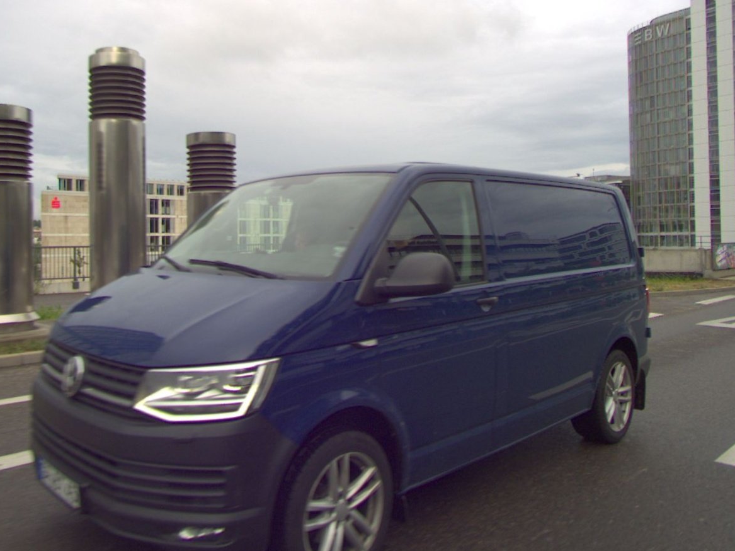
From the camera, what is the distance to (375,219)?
10.4 ft

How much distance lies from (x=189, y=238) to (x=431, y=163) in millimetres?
1642

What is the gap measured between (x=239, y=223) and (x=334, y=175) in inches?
38.9

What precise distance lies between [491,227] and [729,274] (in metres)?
22.9

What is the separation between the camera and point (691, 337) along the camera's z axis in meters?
10.1

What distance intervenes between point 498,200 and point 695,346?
6681mm

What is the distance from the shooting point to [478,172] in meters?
3.77

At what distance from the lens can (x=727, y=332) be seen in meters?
10.7

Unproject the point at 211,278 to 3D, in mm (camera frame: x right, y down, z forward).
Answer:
(-772, 15, 3044)

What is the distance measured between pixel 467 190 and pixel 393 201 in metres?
0.82

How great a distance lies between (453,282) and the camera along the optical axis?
3.44m

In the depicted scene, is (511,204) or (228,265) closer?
(228,265)

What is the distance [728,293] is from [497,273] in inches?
633

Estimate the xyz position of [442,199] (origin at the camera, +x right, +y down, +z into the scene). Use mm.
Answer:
(447, -452, 3929)

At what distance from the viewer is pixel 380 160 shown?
381 cm

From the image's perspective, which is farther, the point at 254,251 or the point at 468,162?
the point at 468,162

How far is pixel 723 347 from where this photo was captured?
9.34m

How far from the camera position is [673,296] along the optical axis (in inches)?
640

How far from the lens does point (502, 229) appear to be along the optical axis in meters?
3.84

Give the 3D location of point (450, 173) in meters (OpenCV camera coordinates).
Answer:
(0.45, -0.55, 3.56)

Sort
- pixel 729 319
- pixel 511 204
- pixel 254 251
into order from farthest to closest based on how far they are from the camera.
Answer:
pixel 729 319 → pixel 511 204 → pixel 254 251

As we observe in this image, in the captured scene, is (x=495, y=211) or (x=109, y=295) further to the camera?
(x=495, y=211)

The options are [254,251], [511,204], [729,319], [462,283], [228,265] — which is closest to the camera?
[228,265]
